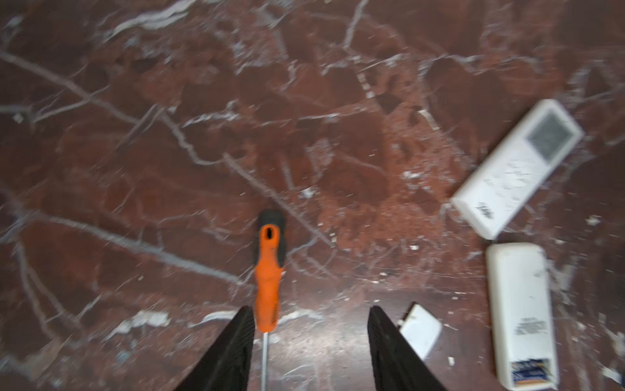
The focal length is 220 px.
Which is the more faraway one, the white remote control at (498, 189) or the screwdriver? The white remote control.
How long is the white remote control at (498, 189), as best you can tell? Looks like 16.0 centimetres.
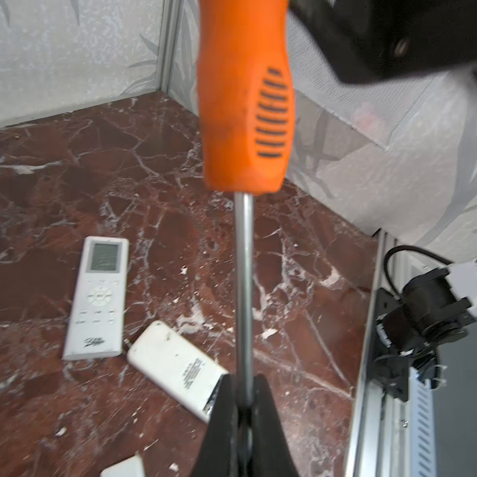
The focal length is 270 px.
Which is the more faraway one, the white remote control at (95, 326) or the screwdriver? The white remote control.
